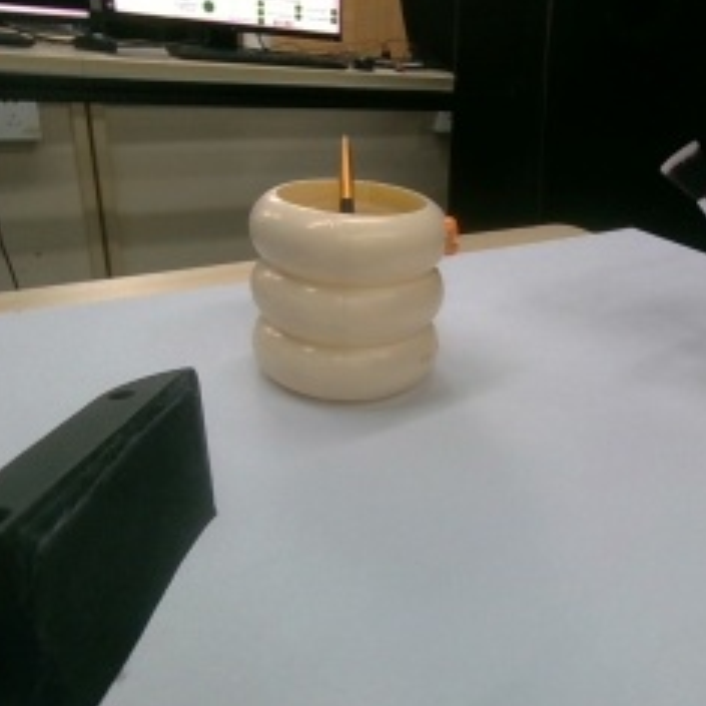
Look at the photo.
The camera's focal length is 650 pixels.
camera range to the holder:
314 mm
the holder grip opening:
96 mm
